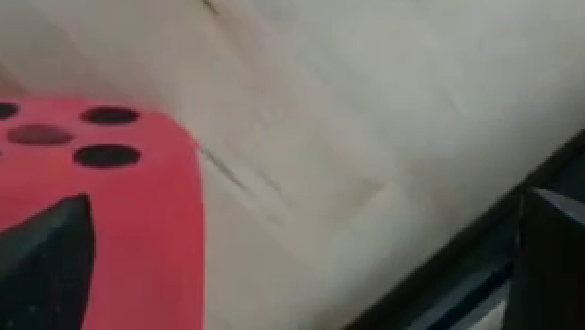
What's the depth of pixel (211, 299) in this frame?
238 millimeters
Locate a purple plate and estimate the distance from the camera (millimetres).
no purple plate visible
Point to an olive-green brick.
not in this picture
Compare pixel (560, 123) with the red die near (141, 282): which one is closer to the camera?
the red die near (141, 282)
